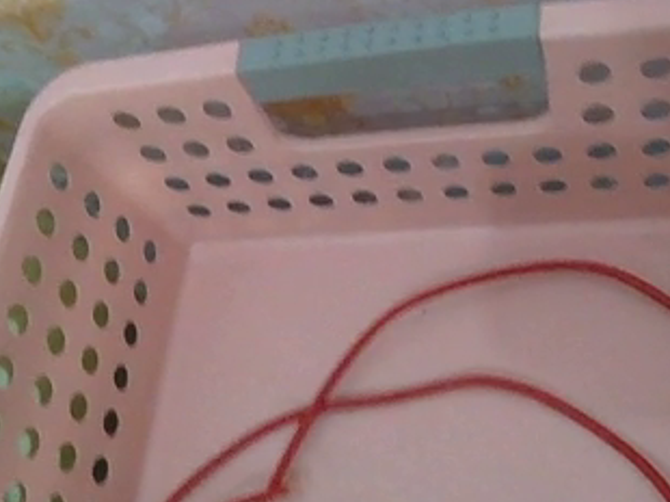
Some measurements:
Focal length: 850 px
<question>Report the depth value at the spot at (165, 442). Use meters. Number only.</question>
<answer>0.274</answer>
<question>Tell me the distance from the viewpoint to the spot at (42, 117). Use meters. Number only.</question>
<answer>0.245</answer>
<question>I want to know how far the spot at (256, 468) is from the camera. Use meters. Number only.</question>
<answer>0.260</answer>
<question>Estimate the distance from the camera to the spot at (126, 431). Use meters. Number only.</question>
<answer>0.268</answer>
